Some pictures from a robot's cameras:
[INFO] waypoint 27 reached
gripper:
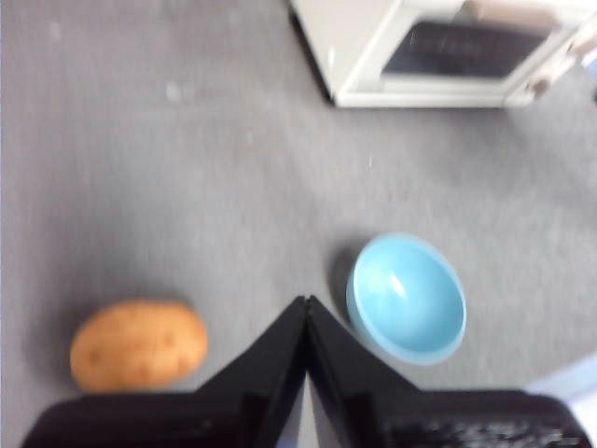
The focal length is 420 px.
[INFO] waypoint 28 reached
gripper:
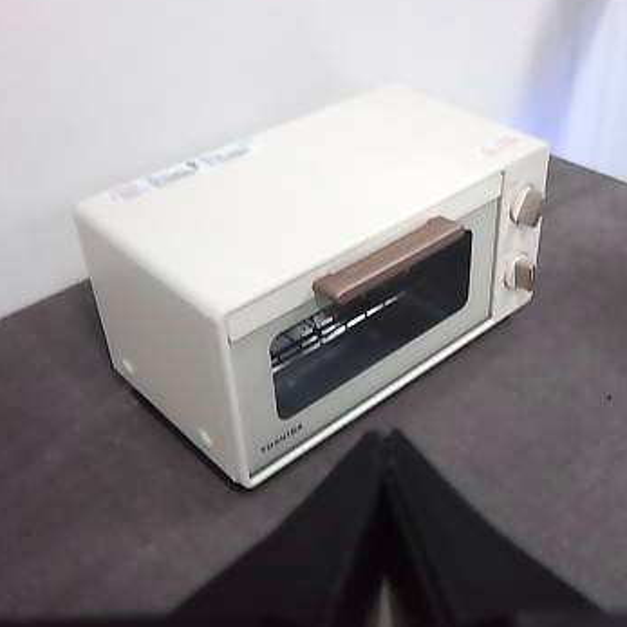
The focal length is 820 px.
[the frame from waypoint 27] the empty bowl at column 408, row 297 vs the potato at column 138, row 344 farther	the empty bowl
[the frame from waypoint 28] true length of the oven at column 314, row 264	0.41 meters
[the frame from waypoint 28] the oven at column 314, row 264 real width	0.26 meters
